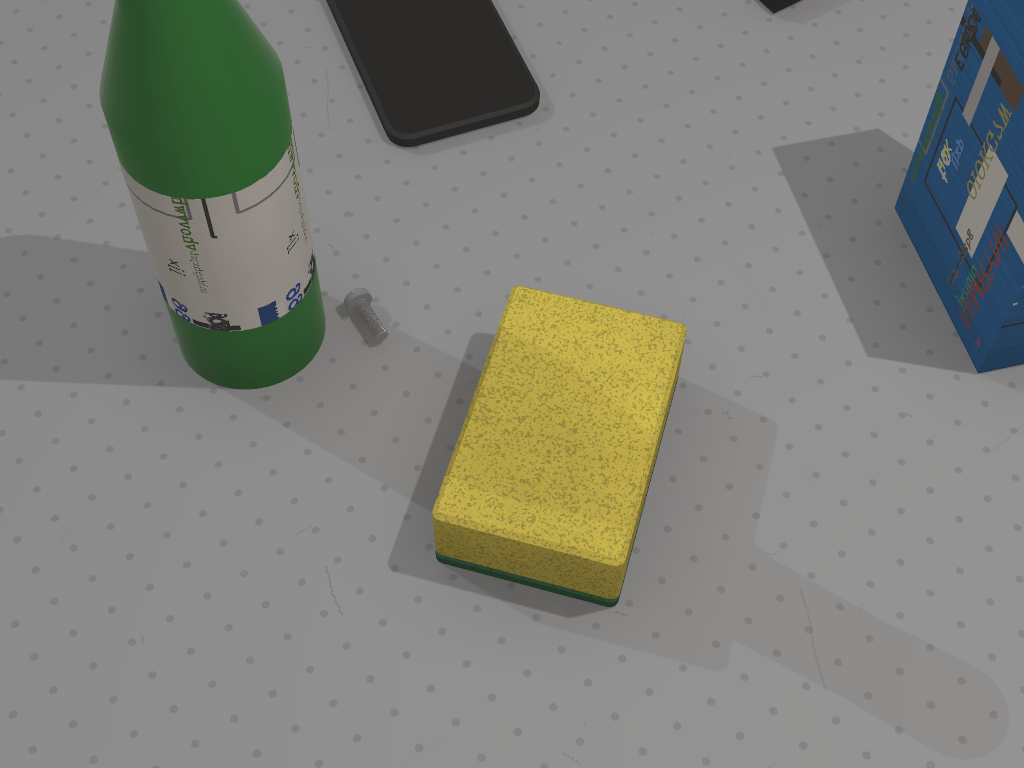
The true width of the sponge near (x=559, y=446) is 69 mm.
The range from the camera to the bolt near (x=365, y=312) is 581 mm.
